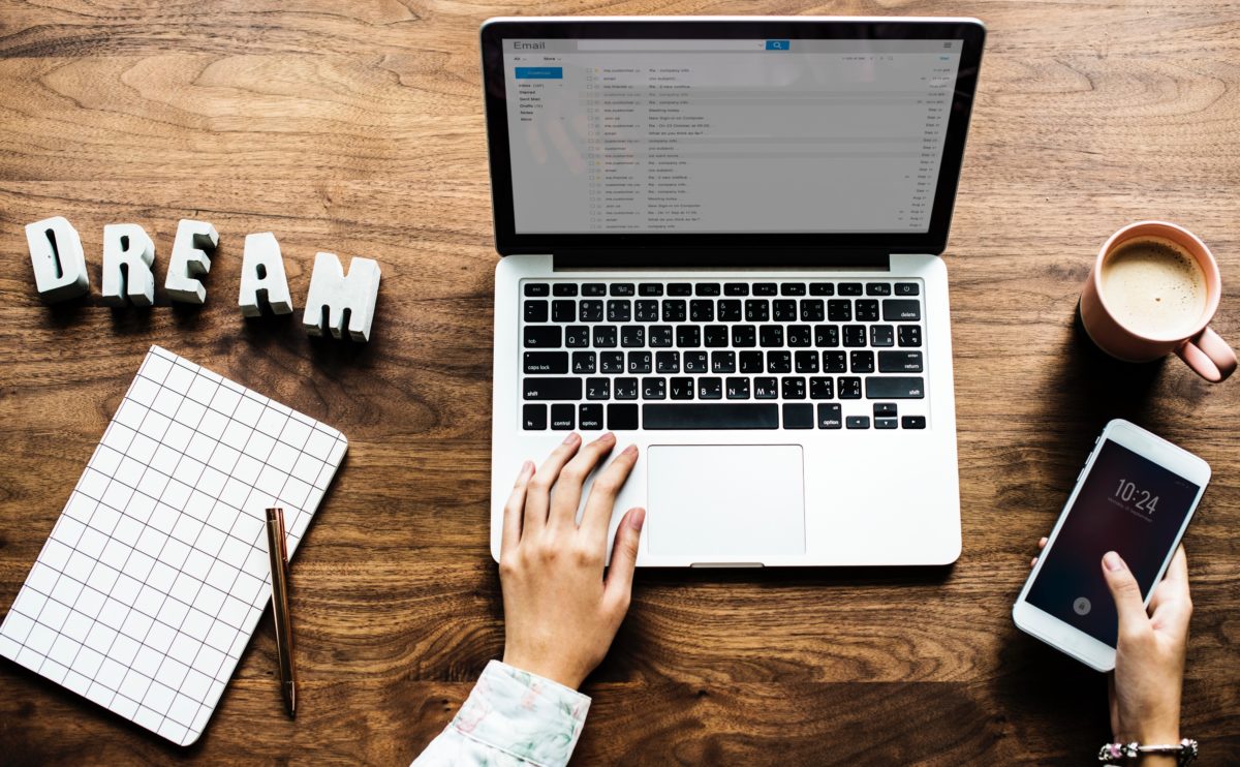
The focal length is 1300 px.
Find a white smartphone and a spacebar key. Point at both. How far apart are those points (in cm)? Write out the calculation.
White smartphone: pixel (1106, 520), depth ~ 86.1 cm
Spacebar key: pixel (709, 416), depth ~ 87.1 cm
Gap in the image plane ~ 27.1 cm
Depth gap = 87.1 - 86.1 = 1.0 cm
Straight-line distance = sqrt(gap in the image plane**2 + depth gap**2) = sqrt(27.1**2 + 1.0**2) = 27.1 cm
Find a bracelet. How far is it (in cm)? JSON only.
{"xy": [1140, 749], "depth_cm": 82.9}
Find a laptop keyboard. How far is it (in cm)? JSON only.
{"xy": [721, 355], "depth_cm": 88.1}
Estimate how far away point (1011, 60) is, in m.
0.937
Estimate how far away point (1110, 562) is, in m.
0.842
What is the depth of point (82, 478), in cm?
88.3
